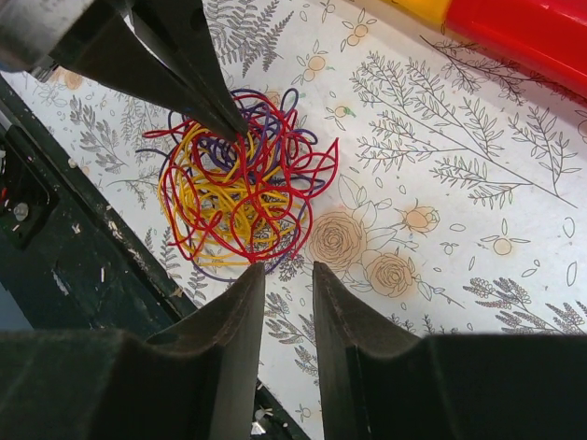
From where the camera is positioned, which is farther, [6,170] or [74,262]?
[6,170]

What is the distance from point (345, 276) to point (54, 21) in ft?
0.634

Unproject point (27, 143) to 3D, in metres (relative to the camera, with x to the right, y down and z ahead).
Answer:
(-0.286, -0.082, 0.389)

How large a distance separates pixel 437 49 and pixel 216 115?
0.150 m

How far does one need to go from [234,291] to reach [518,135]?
19.1 cm

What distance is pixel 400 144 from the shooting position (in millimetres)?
234

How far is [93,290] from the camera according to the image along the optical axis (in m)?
0.324

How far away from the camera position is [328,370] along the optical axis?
0.297ft

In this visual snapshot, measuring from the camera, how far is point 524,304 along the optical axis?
0.199 m

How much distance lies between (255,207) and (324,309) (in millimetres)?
148

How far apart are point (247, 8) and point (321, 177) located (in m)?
0.156

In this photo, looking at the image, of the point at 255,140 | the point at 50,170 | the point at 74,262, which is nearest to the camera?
the point at 255,140

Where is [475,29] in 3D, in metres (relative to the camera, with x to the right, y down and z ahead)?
(0.097, -0.101, 0.195)

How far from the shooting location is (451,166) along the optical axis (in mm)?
221

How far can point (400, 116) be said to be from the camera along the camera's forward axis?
0.776 ft

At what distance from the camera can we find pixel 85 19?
104 millimetres

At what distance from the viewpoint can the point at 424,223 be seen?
223mm

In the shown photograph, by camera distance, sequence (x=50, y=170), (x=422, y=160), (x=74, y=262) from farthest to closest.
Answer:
(x=50, y=170), (x=74, y=262), (x=422, y=160)

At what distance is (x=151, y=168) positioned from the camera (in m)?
0.311

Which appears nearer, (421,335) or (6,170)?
(421,335)

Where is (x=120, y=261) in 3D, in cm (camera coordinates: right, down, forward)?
(-15.2, 3.6, 32.0)

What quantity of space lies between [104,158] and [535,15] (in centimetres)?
33.3
